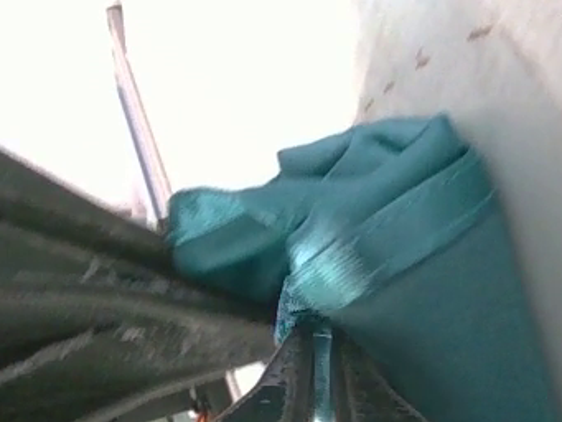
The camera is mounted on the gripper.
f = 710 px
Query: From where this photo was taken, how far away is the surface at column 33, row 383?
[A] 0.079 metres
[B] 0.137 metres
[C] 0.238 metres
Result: B
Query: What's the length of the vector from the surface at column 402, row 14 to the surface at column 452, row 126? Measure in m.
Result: 0.025 metres
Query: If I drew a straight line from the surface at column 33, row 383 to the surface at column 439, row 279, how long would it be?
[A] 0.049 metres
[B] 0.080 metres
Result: B
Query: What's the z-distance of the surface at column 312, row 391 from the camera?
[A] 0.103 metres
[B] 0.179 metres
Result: A
